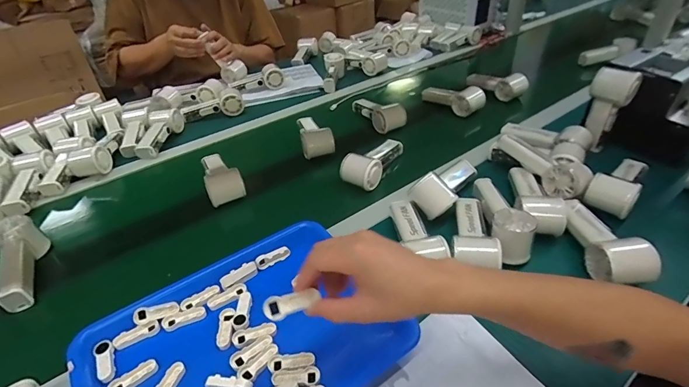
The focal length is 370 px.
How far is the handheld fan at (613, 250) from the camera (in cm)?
49.8
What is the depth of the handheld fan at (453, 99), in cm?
90.4
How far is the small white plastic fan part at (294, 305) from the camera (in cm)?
33.9
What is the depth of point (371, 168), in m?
0.664
